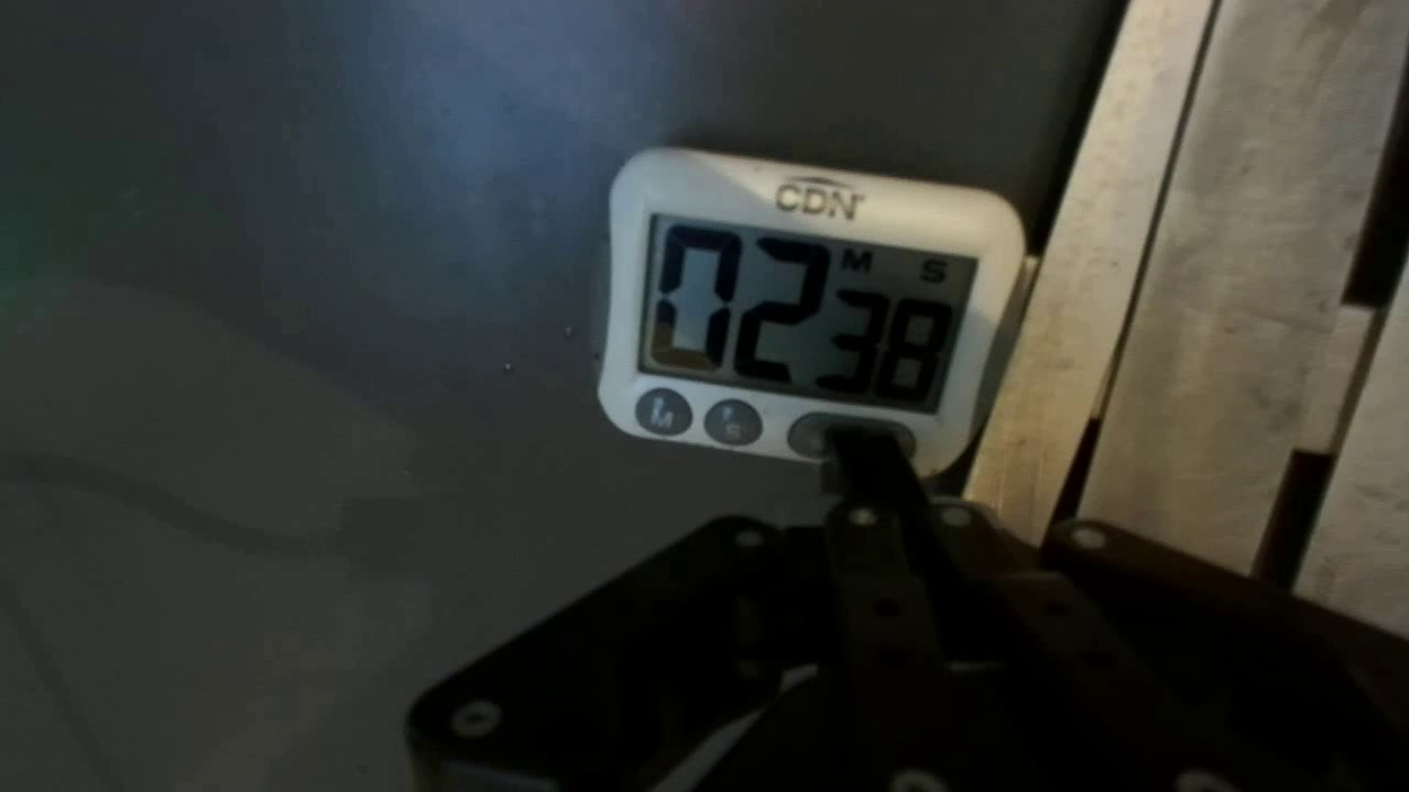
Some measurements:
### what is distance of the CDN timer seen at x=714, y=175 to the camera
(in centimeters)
15.2 cm.

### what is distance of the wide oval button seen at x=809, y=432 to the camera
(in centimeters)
17.0 cm.

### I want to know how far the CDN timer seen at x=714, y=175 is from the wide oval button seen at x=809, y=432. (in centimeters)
5.6 cm.

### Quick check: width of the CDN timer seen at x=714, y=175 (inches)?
3.0 in.

